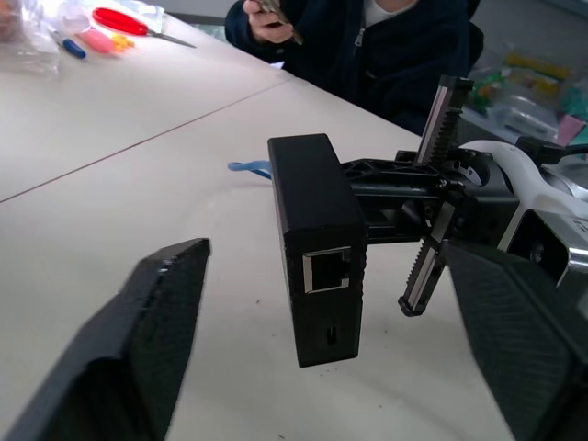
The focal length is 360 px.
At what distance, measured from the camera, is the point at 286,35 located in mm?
632

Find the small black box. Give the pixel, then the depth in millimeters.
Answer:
[317, 211], 103 millimeters

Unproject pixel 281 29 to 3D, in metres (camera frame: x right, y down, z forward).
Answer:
(-0.022, -0.334, 0.622)

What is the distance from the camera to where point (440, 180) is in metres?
0.146

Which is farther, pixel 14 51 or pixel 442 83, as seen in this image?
pixel 14 51

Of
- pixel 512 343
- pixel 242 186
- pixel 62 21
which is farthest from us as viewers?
pixel 62 21

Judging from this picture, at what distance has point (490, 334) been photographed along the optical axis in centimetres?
7.7

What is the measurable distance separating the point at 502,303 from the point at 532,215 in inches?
2.94

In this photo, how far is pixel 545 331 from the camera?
0.062 meters

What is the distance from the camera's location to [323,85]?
73.2cm

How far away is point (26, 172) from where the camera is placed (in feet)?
0.884

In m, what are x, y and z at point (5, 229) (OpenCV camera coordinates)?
(-0.182, 0.004, 0.225)

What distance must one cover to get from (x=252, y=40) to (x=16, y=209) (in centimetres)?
57.1

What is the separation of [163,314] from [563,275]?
11.7 centimetres

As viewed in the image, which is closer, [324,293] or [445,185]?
[324,293]

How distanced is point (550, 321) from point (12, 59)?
507 millimetres

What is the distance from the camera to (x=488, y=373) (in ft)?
0.258

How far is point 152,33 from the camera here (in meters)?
0.626
